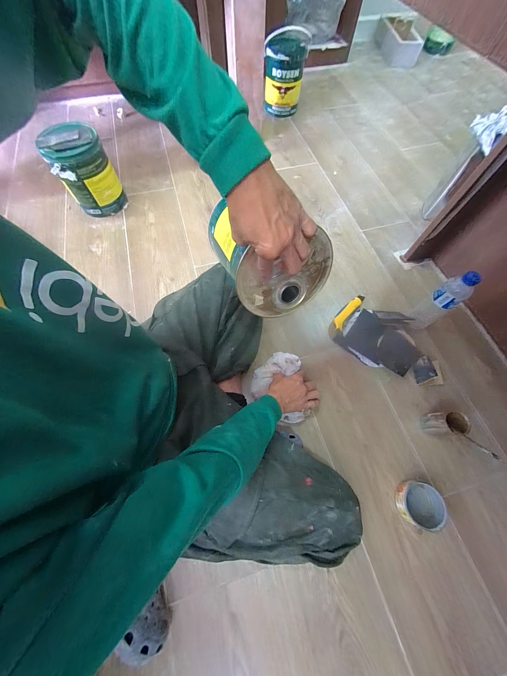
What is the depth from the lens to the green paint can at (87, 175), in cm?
80.1
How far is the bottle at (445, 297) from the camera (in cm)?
62.6
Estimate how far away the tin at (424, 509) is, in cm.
51.0
